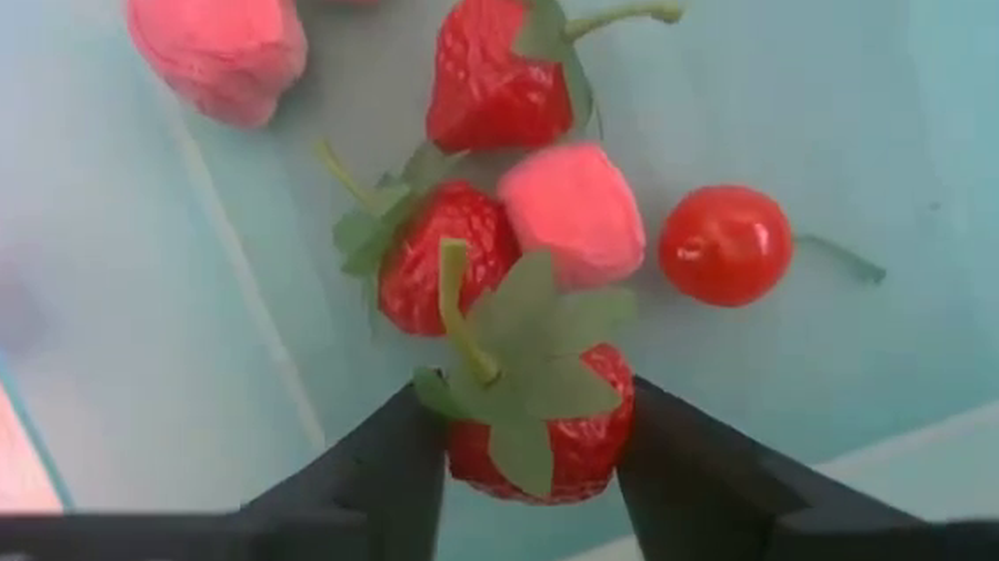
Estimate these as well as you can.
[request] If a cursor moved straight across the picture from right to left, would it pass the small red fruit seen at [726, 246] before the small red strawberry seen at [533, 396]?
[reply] yes
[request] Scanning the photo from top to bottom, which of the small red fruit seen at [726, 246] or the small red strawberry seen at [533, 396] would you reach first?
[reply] the small red fruit
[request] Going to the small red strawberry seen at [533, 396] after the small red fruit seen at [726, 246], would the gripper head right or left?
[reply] left
